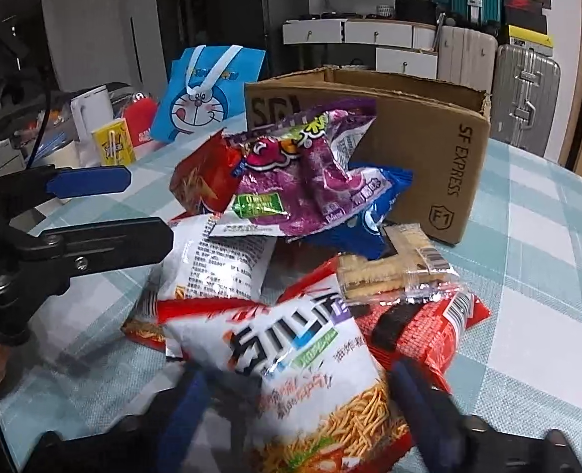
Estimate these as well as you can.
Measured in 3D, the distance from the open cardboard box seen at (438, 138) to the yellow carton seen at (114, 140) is 0.632 metres.
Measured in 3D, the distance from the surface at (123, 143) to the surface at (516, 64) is 2.189 metres.
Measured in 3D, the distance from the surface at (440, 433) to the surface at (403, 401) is 0.027 metres.
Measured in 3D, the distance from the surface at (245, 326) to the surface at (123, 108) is 1.005 metres.
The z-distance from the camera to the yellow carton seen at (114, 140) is 0.572 metres.
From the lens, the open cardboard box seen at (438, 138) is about 0.192 metres away.
